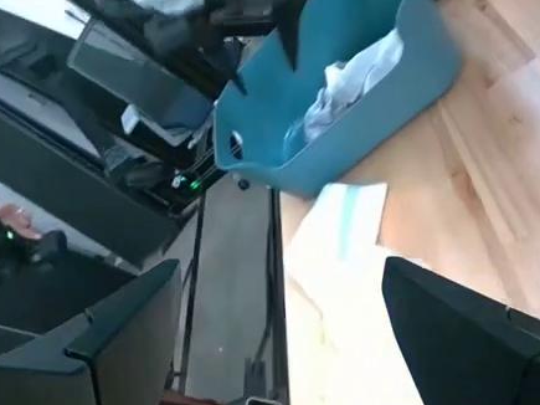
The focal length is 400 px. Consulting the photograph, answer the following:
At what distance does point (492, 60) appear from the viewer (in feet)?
1.271

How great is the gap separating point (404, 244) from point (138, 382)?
1.086ft

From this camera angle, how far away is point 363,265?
0.389m

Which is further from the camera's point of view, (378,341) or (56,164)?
(56,164)

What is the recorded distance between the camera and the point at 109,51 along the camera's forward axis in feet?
6.963

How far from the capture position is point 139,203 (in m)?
2.655

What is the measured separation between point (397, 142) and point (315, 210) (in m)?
0.113

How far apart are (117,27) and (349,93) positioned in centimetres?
29.9

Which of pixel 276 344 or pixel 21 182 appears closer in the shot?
pixel 276 344

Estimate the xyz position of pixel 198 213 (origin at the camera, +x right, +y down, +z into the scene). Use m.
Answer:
(-0.481, 0.070, 2.653)

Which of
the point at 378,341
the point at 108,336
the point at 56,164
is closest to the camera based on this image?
the point at 108,336

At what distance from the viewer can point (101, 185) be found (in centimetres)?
253.5

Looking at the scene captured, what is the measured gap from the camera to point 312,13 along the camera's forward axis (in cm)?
48.7

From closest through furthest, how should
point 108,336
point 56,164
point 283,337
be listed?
point 108,336 < point 283,337 < point 56,164

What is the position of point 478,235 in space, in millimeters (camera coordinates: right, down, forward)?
(164, 26, 322)

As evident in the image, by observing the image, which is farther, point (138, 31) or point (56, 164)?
point (56, 164)

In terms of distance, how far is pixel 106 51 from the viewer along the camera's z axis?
2106 mm

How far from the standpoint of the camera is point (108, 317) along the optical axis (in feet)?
0.226

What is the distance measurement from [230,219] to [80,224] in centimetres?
125.4

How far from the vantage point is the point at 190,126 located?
6.819 ft

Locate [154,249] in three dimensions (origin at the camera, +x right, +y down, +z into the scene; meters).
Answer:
(-0.856, 0.345, 2.927)

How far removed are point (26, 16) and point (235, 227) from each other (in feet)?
6.185

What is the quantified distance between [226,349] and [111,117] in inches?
59.92
